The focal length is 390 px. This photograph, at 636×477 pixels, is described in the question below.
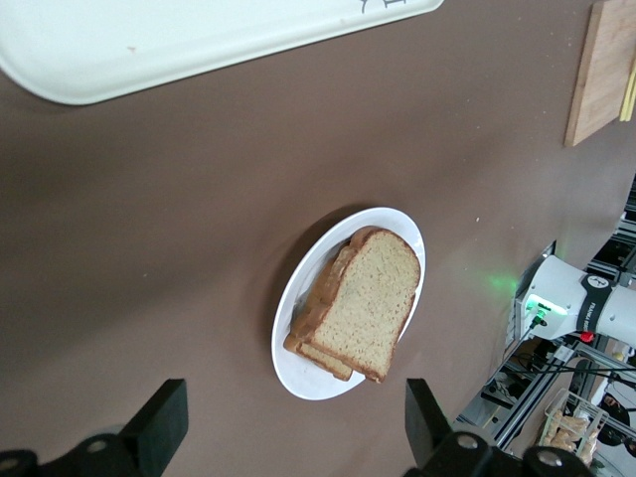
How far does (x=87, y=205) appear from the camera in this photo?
0.792 ft

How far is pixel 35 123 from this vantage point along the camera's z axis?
0.212m

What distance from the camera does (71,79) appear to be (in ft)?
0.705

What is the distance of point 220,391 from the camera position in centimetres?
36.1

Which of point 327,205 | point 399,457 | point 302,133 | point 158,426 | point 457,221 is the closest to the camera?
point 158,426

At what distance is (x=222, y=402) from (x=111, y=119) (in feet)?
0.873

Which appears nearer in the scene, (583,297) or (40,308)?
(40,308)

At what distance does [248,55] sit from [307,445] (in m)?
0.446

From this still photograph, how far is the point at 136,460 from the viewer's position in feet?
0.371

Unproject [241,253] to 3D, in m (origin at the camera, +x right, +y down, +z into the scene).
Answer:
(-0.068, 0.009, 0.329)

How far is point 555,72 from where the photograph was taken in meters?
0.605

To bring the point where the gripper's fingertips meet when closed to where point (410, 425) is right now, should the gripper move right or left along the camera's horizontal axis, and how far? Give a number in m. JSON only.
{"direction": "right", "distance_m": 0.042}

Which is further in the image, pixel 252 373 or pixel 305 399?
pixel 305 399

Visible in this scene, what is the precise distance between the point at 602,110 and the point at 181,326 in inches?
34.72

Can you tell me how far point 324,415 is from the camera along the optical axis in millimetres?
489

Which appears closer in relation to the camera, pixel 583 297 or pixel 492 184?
pixel 492 184

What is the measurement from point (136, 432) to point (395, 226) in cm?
33.6

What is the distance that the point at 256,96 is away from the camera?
293 mm

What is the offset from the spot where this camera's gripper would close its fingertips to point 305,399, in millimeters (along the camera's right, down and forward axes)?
(-8, 122, 287)

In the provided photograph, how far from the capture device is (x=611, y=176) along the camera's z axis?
102.9 centimetres

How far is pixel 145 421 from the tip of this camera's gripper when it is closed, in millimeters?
64

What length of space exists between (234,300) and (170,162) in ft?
0.433

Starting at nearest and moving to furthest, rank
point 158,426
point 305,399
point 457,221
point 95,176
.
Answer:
point 158,426 < point 95,176 < point 305,399 < point 457,221

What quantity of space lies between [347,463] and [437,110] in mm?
508

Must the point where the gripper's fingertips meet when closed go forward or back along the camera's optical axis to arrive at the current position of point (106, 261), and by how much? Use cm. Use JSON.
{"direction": "forward", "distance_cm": 9.5}

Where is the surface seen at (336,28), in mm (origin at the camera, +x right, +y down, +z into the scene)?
(12, -177, 315)

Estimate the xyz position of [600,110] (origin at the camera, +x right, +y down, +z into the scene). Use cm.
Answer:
(55.5, -26.3, 75.8)
